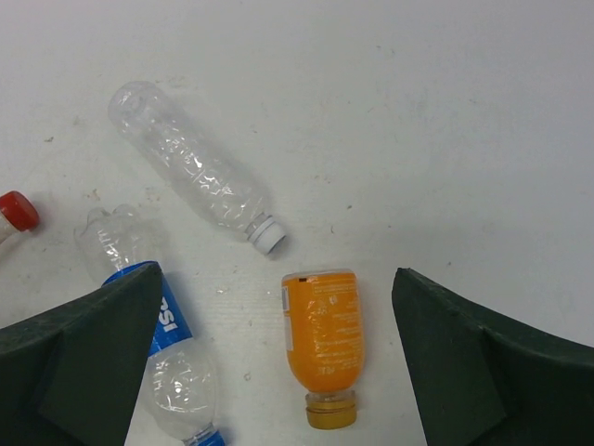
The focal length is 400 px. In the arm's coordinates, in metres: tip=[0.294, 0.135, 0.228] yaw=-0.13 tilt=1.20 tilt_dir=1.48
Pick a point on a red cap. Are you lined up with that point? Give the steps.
Red cap: pixel (17, 209)
Spot straight below the gripper: (301, 316)
Gap right in the image ≈ -0.276 m
Gap up in the image ≈ 0.107 m
Image right, in the arm's axes = (cos(yaw), sin(yaw)) = (cos(-0.13), sin(-0.13)) = (0.992, -0.130)
Image up, in the arm's axes = (-sin(yaw), cos(yaw)) = (0.130, 0.992)
Move = gap right * image right + gap up * image up = -0.276 * (0.992, -0.130) + 0.107 * (0.130, 0.992) = (-0.260, 0.142) m
New position = tip + move = (0.294, 0.135) + (-0.260, 0.142) = (0.034, 0.277) m
Distance to move = sqrt((-0.260)^2 + 0.142^2) = 0.296 m
Lined up (within 0.02 m)? 0.296 >= 0.02, so no
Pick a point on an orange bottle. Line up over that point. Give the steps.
Orange bottle: pixel (323, 322)
Spot straight below the gripper: (301, 316)
Gap right in the image ≈ 0.017 m
Gap up in the image ≈ -0.005 m
Image right, in the arm's axes = (cos(yaw), sin(yaw)) = (cos(-0.13), sin(-0.13)) = (0.992, -0.130)
Image up, in the arm's axes = (-sin(yaw), cos(yaw)) = (0.130, 0.992)
Move = gap right * image right + gap up * image up = 0.017 * (0.992, -0.130) + (-0.005) * (0.130, 0.992) = (0.016, -0.007) m
New position = tip + move = (0.294, 0.135) + (0.016, -0.007) = (0.310, 0.128) m
Distance to move = sqrt(0.016^2 + (-0.007)^2) = 0.017 m
Lined up to begin with (within 0.02 m)? 0.017 < 0.02, so yes
